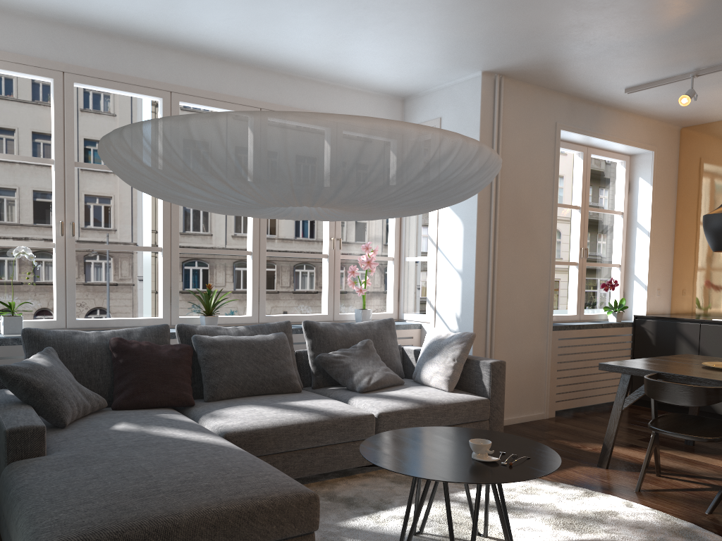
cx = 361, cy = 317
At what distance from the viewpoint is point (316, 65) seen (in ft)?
15.4

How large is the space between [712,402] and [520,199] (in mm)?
2371

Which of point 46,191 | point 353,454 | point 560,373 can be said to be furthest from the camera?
point 46,191

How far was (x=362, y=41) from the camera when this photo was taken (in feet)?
13.8

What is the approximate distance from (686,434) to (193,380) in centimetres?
285

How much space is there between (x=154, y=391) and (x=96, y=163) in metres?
56.3

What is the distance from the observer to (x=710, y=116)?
591 centimetres

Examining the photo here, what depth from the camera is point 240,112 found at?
66.0 inches

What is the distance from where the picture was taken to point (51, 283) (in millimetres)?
53355

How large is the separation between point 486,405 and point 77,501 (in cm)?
276

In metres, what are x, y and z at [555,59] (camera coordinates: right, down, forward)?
(1.40, -1.85, 4.47)

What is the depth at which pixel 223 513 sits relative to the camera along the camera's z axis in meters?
2.12

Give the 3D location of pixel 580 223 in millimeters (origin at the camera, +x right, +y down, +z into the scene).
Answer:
(2087, -891, 5924)

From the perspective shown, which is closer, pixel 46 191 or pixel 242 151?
pixel 242 151

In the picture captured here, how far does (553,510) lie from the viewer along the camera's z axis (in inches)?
128

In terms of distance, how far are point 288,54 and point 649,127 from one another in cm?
369

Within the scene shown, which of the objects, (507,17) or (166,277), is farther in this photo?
(166,277)

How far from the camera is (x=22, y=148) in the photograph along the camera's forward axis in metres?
52.4

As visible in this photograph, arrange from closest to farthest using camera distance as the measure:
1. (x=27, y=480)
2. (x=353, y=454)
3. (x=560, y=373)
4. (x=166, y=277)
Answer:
(x=27, y=480) → (x=353, y=454) → (x=166, y=277) → (x=560, y=373)

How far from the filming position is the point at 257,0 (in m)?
3.60

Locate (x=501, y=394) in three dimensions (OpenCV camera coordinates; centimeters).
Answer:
(97, 53, 428)

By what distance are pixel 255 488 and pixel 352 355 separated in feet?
7.08

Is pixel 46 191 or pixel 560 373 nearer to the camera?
pixel 560 373
